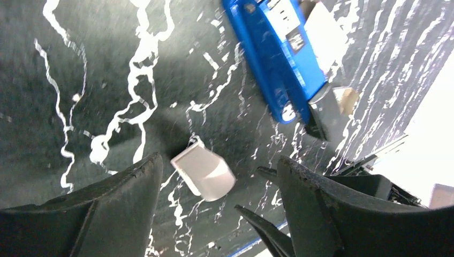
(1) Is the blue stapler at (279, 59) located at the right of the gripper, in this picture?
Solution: yes
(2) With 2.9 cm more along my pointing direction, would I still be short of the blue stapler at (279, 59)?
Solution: yes
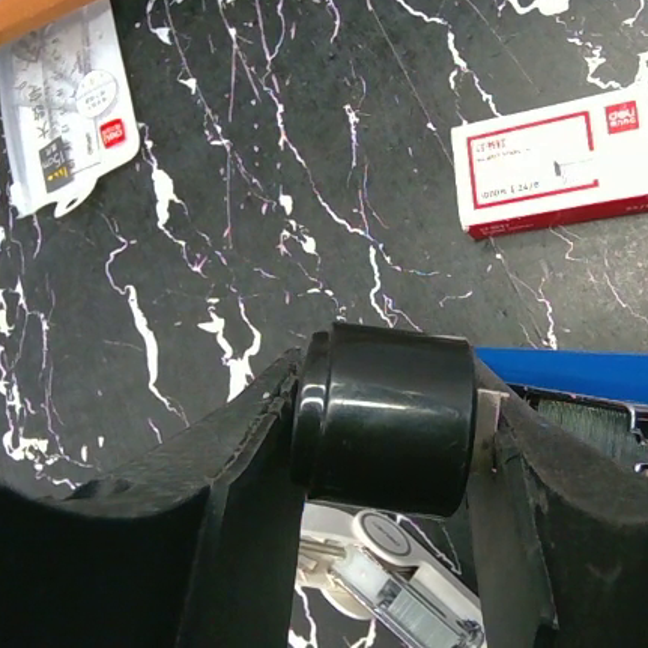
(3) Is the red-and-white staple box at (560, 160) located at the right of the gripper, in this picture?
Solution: yes
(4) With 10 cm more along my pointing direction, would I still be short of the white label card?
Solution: yes
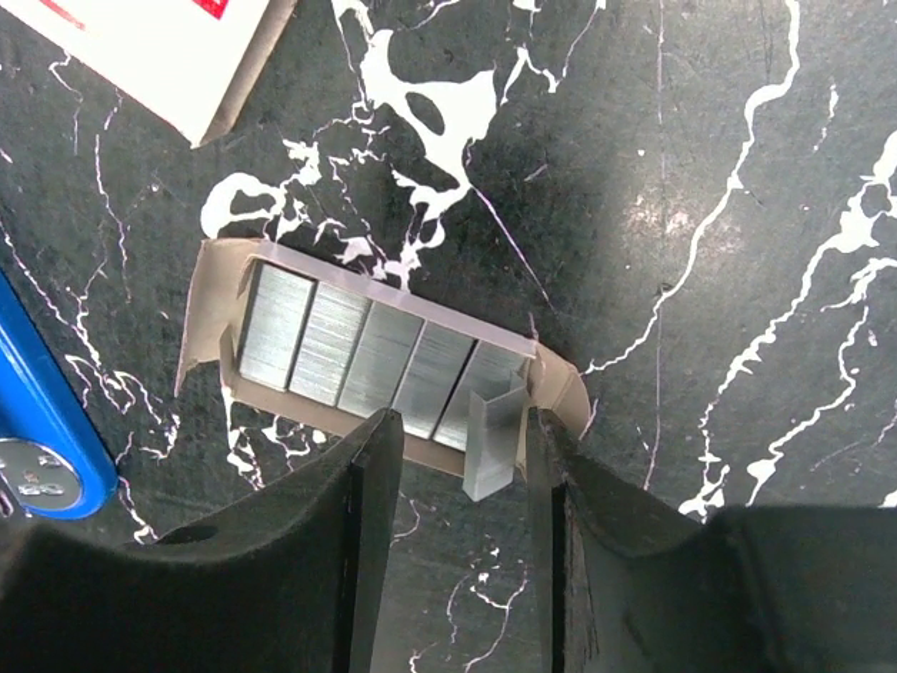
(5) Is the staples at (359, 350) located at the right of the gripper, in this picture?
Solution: no
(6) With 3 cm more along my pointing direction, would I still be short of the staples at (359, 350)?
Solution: no
